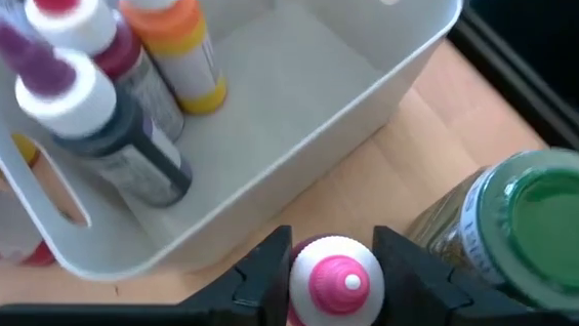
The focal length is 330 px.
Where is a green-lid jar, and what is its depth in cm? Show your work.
Pixel: (526, 226)
Opposite edges: (515, 155), (515, 294)
Size in pixels = 294 - 155 = 139 px
Physical size ≈ 3.8 cm
Distance from the camera = focal length · physical size / size in pixels = 330 · 3.8 / 139 = 9.0 cm
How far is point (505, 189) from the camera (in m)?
0.090
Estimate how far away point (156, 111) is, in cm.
17.9
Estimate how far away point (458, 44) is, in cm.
24.2
